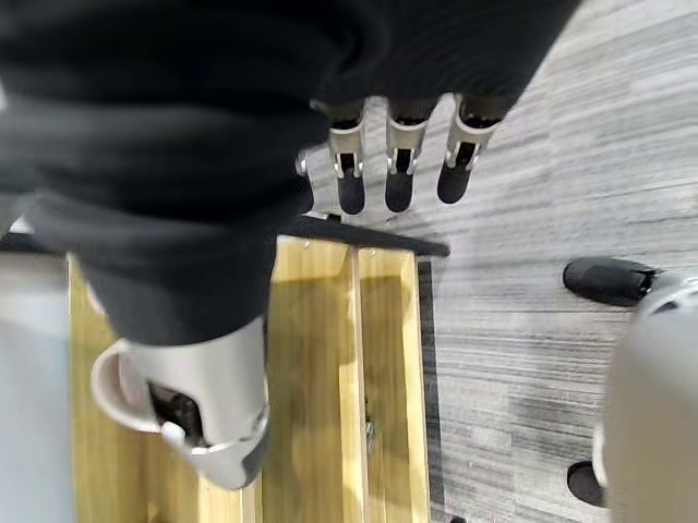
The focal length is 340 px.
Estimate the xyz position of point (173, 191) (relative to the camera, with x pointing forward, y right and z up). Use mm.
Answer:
(47, -22, 12)

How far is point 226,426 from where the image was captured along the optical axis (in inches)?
2.89

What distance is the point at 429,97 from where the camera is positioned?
0.268 feet

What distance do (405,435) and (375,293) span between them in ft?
0.849

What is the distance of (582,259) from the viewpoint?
1.776 ft

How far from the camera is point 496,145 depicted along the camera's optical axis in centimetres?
62.1

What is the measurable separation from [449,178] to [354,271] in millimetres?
312

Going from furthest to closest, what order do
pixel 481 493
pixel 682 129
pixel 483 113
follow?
pixel 481 493
pixel 682 129
pixel 483 113

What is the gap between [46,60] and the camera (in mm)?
37

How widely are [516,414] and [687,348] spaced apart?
0.475 metres

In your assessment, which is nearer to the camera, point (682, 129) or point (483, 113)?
point (483, 113)

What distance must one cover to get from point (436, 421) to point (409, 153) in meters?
0.668

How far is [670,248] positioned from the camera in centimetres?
47.8

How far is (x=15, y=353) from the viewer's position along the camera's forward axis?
0.370 meters

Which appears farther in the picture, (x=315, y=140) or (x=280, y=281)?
(x=280, y=281)

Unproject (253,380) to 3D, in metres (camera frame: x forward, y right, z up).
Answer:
(0.073, -0.017, -0.021)

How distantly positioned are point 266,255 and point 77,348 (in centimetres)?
44.3

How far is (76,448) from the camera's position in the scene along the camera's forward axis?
1.281ft

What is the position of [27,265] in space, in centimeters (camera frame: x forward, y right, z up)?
(38.7, -34.5, 1.7)

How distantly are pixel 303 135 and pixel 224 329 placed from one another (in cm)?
3.7

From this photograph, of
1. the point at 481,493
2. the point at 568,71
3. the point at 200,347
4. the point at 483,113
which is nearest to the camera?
the point at 200,347

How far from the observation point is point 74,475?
39.0 centimetres

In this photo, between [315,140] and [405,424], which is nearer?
[315,140]
